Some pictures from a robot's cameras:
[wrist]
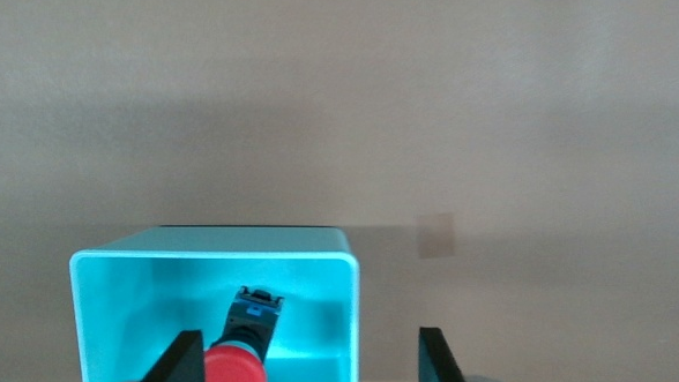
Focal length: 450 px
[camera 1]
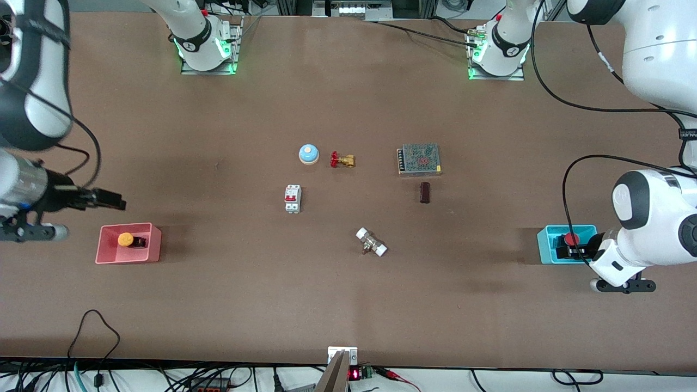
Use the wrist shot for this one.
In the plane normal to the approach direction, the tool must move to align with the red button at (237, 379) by 3.9 cm to the left and 3.9 cm down.
